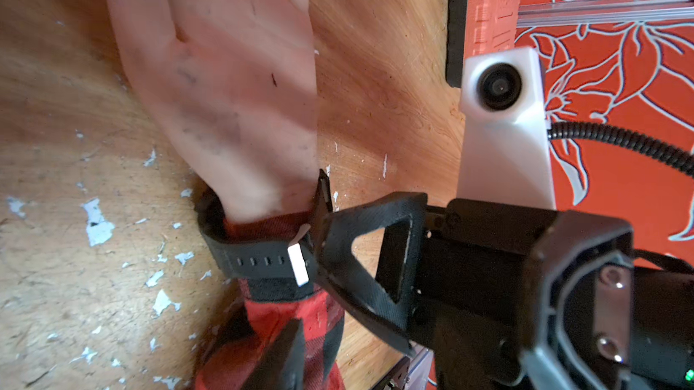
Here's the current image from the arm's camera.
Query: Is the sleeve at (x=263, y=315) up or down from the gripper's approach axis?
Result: In the gripper frame, the vertical direction toward the sleeve at (x=263, y=315) is down.
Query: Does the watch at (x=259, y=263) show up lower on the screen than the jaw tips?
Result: No.
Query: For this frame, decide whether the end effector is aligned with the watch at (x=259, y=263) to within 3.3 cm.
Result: No.
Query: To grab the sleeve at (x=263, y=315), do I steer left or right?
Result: With the gripper as reference, the sleeve at (x=263, y=315) sits to the left.
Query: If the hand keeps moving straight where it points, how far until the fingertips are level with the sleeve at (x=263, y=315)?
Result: The approach depth from the fingertips to the sleeve at (x=263, y=315) is about 1.6 in.
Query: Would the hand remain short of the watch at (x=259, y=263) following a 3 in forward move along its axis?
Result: No.
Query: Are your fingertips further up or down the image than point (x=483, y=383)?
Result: In the image, the fingertips appear further up.
